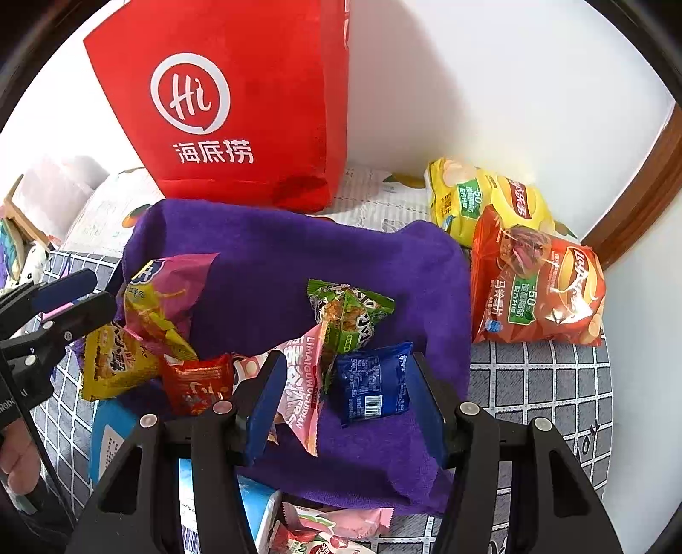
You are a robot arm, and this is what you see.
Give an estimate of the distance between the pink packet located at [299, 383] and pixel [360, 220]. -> 19.1 centimeters
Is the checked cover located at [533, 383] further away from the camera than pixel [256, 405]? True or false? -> True
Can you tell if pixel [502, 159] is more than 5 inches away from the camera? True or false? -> True
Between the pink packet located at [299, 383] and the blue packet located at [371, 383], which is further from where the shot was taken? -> The blue packet
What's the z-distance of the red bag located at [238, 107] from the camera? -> 15.0 centimeters
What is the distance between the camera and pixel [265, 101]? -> 14.6 centimeters
